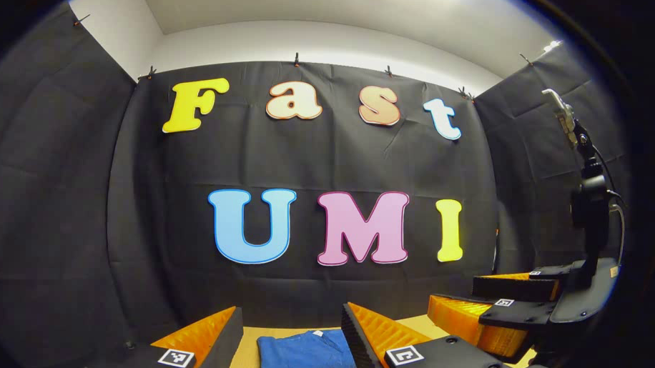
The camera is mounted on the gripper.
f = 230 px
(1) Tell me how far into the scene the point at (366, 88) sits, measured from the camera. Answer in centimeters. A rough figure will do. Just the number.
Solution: 100
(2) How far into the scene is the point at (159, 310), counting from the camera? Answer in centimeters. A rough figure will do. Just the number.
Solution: 58
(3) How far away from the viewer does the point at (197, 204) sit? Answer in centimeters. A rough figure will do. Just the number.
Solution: 74
